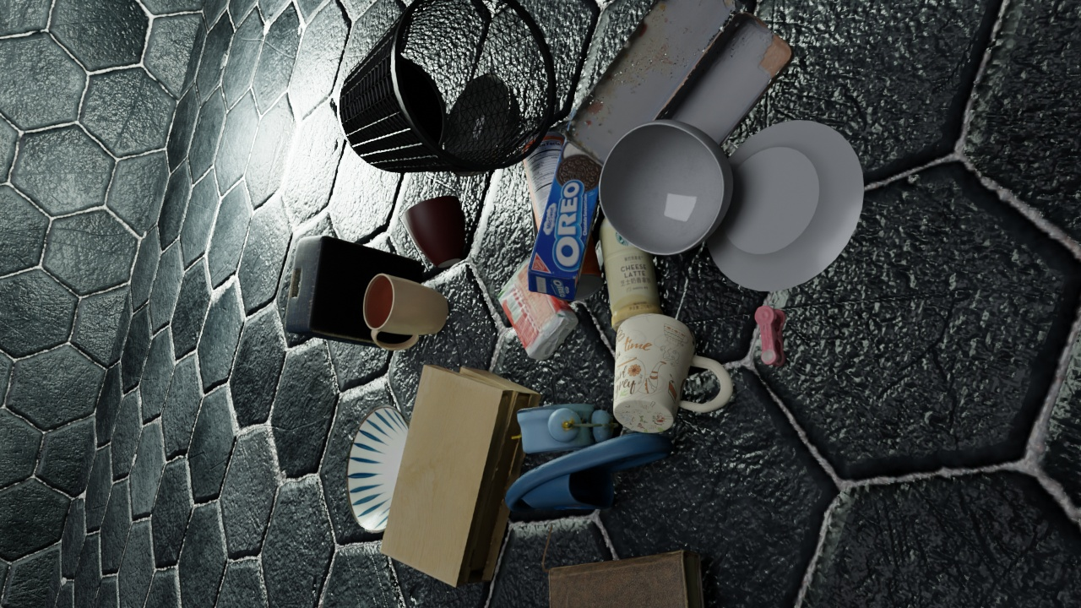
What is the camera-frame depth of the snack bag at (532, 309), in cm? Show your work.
Opposite edges: (504, 285), (562, 344)
True size across the line of sight ≈ 10.4 cm
Size in pixels = √((562 − 504)² + (344 − 285)²) = 83 px
Focal length ≈ 770 px
Depth = focal length × true size ÷ size in pixels = 770 × 10.4 ÷ 83 = 96.5 cm
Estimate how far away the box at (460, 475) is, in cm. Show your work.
Opposite edges: (487, 370), (433, 578)
True size across the line of sight ≈ 27.0 cm
Size in pixels = √((487 − 433)² + (578 − 370)²) = 215 px
Depth = focal length × true size ÷ size in pixels = 770 × 27.0 ÷ 215 = 96.7 cm
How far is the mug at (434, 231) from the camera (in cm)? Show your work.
Opposite edges: (441, 196), (441, 268)
True size across the line of sight ≈ 10.7 cm
Size in pixels = 268 − 196 = 72 px
Depth = focal length × true size ÷ size in pixels = 770 × 10.7 ÷ 72 = 114.4 cm
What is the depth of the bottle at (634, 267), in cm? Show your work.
Opposite edges: (605, 218), (623, 320)
True size across the line of sight ≈ 11.6 cm
Size in pixels = √((623 − 605)² + (320 − 218)²) = 104 px
Depth = focal length × true size ÷ size in pixels = 770 × 11.6 ÷ 104 = 85.9 cm
